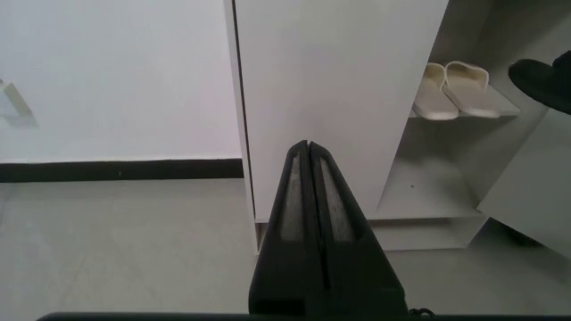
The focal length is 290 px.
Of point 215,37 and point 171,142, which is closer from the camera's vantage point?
point 215,37

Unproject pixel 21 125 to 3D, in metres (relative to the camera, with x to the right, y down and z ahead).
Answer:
(-0.721, -0.105, 0.802)

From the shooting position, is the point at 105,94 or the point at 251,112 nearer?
the point at 251,112

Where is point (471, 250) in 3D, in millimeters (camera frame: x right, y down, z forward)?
(505, 234, 784)

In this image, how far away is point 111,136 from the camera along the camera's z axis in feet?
2.749

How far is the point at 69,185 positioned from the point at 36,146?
0.473 feet

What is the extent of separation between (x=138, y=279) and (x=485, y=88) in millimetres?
905

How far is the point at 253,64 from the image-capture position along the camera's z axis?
0.391 metres

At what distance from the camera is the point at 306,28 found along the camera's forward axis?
0.367 meters

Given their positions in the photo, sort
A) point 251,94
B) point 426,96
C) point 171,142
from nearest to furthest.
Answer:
point 251,94, point 426,96, point 171,142

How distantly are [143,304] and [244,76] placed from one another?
588 millimetres

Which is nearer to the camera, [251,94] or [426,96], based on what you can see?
[251,94]

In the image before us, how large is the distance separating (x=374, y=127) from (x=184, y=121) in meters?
0.539

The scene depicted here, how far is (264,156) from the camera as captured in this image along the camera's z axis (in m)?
0.501

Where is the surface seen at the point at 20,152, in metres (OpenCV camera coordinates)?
(-0.778, -0.031, 0.862)

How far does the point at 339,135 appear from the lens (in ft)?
1.597

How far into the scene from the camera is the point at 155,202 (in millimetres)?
874

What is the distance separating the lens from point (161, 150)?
2.866ft

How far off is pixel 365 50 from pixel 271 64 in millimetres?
128

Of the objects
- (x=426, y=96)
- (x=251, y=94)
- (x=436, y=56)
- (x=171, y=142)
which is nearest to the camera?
(x=251, y=94)

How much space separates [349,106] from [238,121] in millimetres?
171

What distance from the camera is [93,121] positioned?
0.803 m

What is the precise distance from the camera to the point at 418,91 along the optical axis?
59.5 cm
